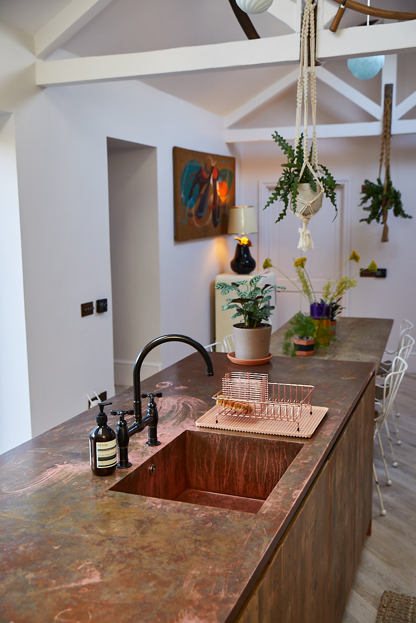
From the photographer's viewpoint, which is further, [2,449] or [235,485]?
[2,449]

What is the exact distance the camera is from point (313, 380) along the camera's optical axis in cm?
253

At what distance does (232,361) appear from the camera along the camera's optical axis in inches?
113

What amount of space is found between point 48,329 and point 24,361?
0.88ft

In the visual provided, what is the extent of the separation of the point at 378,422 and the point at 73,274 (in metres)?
2.15

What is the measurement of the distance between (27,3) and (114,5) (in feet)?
2.30

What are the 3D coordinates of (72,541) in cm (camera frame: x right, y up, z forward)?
(-30, -51, 127)

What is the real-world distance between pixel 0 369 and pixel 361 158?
15.2ft

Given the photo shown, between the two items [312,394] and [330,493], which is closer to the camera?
[330,493]

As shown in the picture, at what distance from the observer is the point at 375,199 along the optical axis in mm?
6035

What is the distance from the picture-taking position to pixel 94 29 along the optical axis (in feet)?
12.1

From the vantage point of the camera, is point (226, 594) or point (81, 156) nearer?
point (226, 594)

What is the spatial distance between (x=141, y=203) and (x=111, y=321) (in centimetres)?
122

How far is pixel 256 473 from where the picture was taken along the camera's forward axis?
1.96m

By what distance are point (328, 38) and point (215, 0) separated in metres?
1.69

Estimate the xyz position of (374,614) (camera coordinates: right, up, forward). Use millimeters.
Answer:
(697, -1267, 2418)

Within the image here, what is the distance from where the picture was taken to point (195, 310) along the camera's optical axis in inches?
227

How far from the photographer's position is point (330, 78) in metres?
5.84

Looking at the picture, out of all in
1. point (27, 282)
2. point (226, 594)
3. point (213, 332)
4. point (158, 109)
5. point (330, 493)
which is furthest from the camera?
point (213, 332)

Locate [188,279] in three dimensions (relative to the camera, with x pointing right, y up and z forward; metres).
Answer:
(-0.19, 0.31, 5.60)

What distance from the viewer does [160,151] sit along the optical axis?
192 inches

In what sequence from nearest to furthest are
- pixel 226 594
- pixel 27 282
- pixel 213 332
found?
pixel 226 594 < pixel 27 282 < pixel 213 332

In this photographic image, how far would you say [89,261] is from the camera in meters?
3.97
